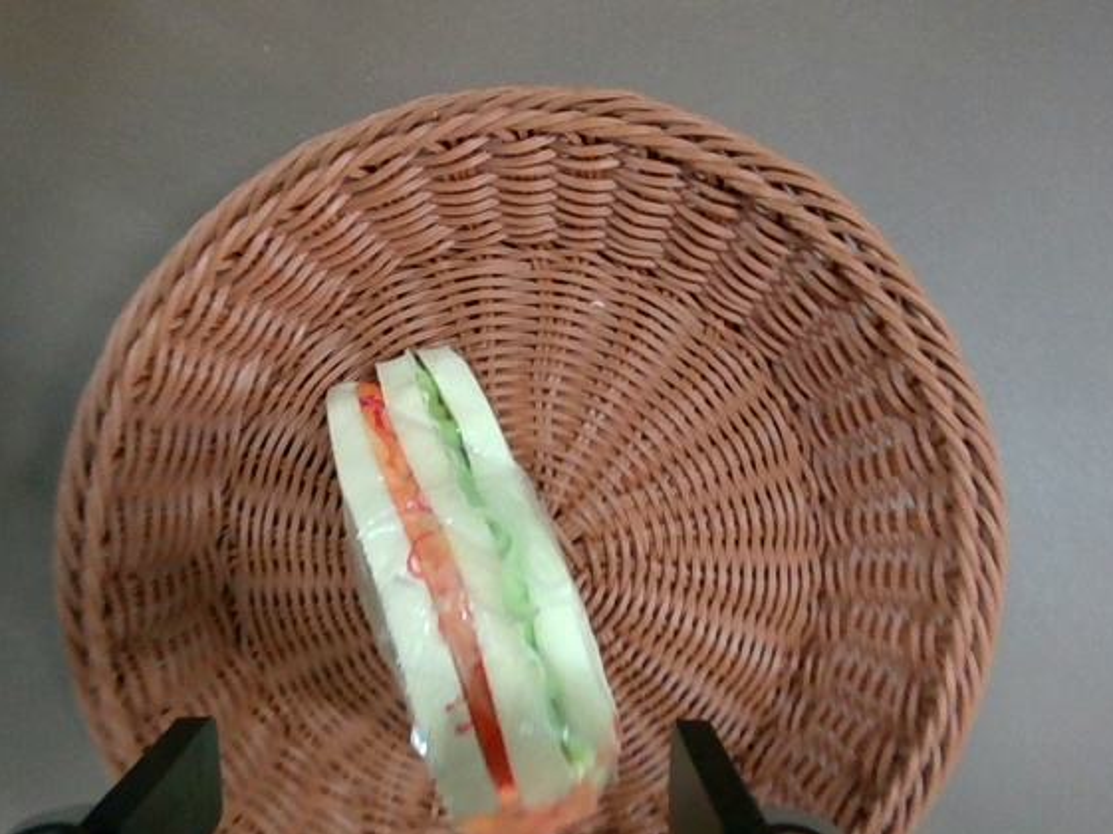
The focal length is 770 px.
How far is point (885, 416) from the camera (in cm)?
24.8
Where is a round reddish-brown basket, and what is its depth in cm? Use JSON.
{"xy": [733, 396], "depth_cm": 27.3}
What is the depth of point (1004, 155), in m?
0.28
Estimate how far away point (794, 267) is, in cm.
24.0
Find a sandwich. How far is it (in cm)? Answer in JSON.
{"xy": [469, 590], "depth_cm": 19.6}
